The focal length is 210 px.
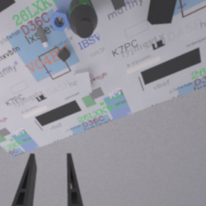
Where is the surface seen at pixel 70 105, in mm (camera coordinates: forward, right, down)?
(643, -104, 10)

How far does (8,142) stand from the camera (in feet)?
2.295

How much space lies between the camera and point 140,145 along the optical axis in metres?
2.007

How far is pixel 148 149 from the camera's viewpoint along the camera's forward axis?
2054 mm

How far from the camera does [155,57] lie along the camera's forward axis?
590mm

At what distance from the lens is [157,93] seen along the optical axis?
0.661m

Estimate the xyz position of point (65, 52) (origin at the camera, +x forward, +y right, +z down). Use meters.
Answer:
(0.517, -0.094, -0.126)

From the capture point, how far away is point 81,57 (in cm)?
55.5

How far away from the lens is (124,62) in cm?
58.4

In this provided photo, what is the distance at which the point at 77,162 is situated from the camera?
6.756 ft
